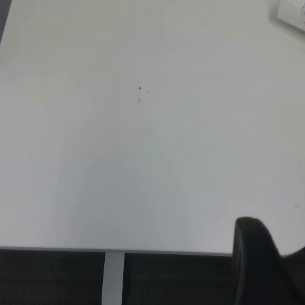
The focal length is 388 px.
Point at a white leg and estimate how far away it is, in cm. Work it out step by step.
Pixel: (114, 279)
Edges: (103, 278), (123, 279)
Apparent size = √((123 - 103)² + (279 - 278)²) = 20 px
True size ≈ 6.0 cm
Depth = focal length × true size / apparent size = 388 × 6.0 / 20 = 116.4 cm
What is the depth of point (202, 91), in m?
0.556
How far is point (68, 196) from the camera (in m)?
0.488
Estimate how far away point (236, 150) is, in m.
0.517
